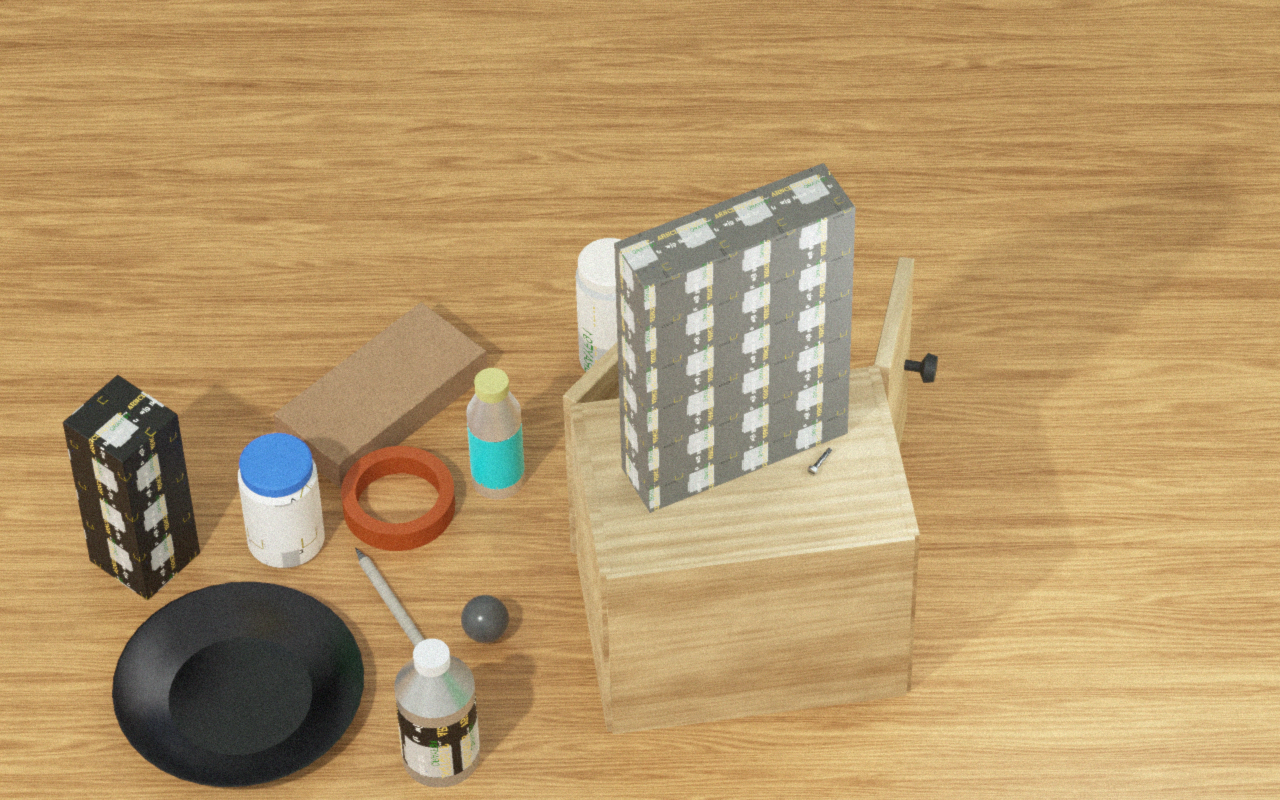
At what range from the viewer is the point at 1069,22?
4.12 m

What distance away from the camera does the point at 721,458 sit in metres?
3.45

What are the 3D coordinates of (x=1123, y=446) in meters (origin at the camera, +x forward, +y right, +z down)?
(3.780, 0.441, 0.042)

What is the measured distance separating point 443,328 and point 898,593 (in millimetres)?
576

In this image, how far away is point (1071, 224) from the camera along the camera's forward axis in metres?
3.95

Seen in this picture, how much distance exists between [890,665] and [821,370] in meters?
0.30

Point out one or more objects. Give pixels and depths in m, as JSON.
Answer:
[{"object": "box", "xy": [383, 391], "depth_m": 3.789}, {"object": "bottle", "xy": [495, 437], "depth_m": 3.684}]

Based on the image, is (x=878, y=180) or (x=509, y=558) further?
(x=878, y=180)

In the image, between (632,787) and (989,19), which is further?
(989,19)

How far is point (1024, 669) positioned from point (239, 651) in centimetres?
68.9

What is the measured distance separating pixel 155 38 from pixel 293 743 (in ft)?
2.88

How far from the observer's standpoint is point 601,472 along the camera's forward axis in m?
3.49

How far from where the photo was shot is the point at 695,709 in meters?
3.58

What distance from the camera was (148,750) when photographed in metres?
3.56

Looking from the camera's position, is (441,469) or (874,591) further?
(441,469)

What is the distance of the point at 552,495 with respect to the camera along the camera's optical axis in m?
3.75

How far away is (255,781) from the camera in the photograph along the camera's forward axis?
3534 mm

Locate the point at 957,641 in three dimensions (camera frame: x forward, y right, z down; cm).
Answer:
(364.4, 27.9, 21.2)
